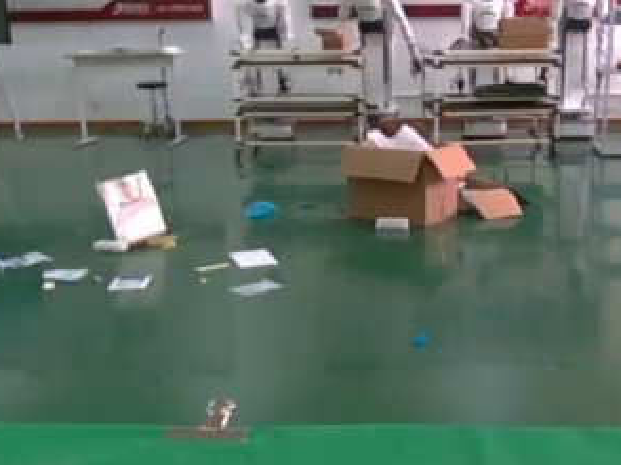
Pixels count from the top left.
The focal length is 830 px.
Operator: How far is the spot at column 373, row 282 from where the picture was taken? Round it. Answer in a sentence.
Robot: The spot at column 373, row 282 sits about 3.6m away.
Operator: How far is the spot at column 535, row 55 from where the picture was taken? Round it. Answer in a sentence.
Robot: The spot at column 535, row 55 sits about 6.4m away.
Operator: How far is the spot at column 521, row 282 from where the picture was taken? Round it. Answer in a sentence.
Robot: The spot at column 521, row 282 sits about 3.6m away.
